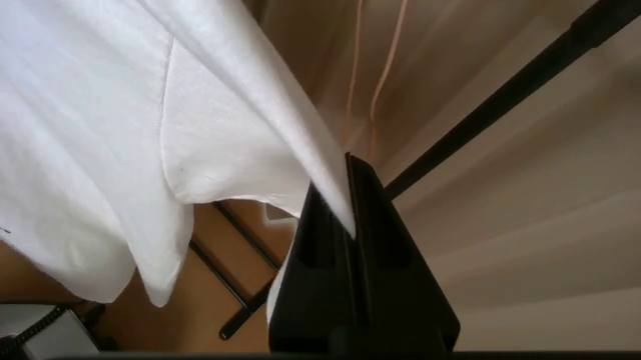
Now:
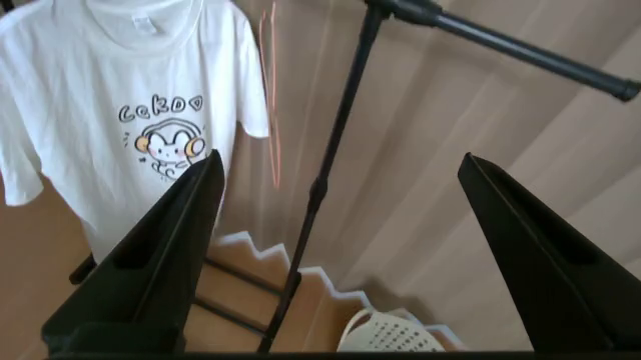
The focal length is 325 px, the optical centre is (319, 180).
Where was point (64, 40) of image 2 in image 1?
out of view
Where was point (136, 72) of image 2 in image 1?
out of view
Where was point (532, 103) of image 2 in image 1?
out of view
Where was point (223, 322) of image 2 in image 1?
[210, 274]
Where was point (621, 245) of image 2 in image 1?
out of view
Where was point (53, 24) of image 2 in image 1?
out of view
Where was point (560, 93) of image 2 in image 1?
out of view
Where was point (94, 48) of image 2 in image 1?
out of view
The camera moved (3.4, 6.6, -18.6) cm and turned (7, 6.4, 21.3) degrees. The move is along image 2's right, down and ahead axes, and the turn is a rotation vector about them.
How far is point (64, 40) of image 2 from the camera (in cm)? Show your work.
Match in image 1: out of view, so can't triangulate
Estimated depth ≈ 48.7 cm
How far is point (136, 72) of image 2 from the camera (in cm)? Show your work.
Match in image 1: out of view, so can't triangulate
Estimated depth ≈ 61.3 cm
